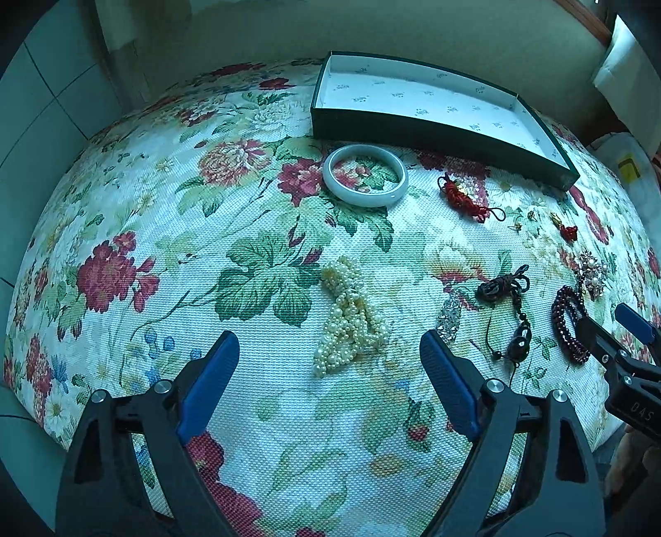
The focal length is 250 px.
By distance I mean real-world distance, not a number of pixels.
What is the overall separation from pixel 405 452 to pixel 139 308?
0.664 feet

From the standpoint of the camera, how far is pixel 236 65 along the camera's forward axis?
1.276ft

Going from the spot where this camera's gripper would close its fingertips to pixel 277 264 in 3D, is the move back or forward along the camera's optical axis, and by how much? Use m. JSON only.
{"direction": "forward", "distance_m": 0.034}

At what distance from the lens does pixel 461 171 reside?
0.692ft

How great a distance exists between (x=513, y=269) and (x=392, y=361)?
12.5 cm

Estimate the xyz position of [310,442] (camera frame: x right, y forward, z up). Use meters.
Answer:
(-0.011, 0.117, -0.097)

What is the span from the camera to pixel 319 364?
0.122m

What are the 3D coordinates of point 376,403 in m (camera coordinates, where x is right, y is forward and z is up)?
(0.026, 0.127, -0.077)

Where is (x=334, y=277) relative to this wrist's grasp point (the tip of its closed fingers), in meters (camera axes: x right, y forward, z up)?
(0.003, 0.019, 0.028)

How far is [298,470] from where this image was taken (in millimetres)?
108

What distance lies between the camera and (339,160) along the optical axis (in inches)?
8.15

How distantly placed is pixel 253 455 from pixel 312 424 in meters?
0.041

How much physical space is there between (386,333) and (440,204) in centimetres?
11.9

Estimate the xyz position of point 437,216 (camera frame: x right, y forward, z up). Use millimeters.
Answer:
(84, 185, 40)

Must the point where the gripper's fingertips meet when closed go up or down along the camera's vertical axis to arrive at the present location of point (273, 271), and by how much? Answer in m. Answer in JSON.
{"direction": "up", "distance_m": 0.032}

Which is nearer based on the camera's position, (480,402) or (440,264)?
(480,402)

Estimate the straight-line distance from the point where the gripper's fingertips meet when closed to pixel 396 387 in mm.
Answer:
52

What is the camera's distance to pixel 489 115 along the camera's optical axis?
0.276m

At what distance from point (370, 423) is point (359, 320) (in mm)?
61

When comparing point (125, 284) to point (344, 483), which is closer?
point (344, 483)

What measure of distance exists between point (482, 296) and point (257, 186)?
0.623ft

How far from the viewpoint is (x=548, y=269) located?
0.166 metres

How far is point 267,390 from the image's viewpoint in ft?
0.425

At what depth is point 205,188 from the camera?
0.643ft

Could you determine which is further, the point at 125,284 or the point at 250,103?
the point at 250,103

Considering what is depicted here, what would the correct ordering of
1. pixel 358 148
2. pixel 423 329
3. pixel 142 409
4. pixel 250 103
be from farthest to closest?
1. pixel 250 103
2. pixel 358 148
3. pixel 423 329
4. pixel 142 409

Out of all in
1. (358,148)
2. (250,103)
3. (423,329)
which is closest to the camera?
(423,329)
